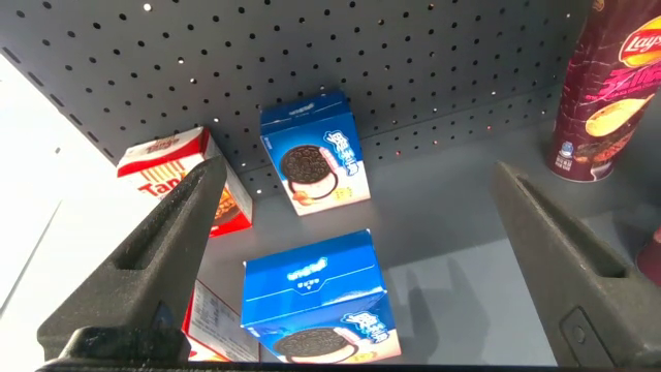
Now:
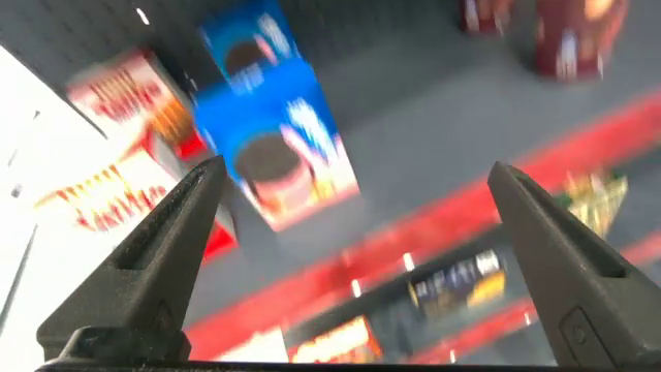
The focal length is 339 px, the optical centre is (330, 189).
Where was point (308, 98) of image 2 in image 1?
[371, 308]
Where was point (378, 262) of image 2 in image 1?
out of view
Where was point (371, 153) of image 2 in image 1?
[421, 311]
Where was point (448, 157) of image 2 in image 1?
[510, 355]
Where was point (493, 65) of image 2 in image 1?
hidden
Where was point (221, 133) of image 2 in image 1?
[266, 331]
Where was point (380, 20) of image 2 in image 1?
[456, 129]
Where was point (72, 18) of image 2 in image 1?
[136, 97]
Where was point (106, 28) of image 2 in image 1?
[168, 108]
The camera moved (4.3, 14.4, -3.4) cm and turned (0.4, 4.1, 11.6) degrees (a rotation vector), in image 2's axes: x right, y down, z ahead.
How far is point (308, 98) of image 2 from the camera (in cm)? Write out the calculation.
In image 1: (371, 308)
Lens distortion: small
Without the rotation = (371, 308) rotated by (-0.4, -4.1, -11.6) degrees = (370, 301)
Shift in y = 301 − 98 = 203 px
Pixels from centre = 301 − 189 = 112 px
Depth = (focal length × move down − pixels from centre × move ahead) ÷ shift = (339 × 14.4 − 112 × (-3.4)) ÷ 203 = (4881.6 − (-380.8)) ÷ 203 = 5262.4 ÷ 203 = 25.9 cm
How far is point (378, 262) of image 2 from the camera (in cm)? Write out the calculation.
In image 1: out of view, so can't triangulate
Depth ≈ 31.5 cm
